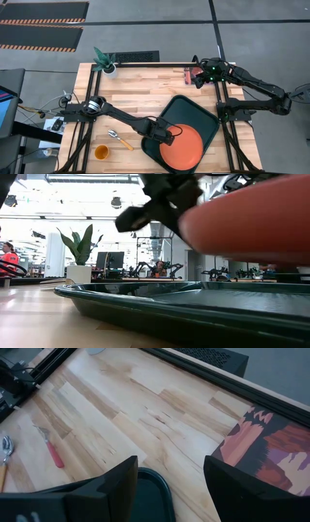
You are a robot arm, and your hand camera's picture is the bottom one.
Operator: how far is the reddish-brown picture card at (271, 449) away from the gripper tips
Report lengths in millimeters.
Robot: 267 millimeters
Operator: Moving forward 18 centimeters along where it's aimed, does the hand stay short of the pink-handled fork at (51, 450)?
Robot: yes
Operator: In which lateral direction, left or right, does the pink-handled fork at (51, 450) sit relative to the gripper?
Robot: left
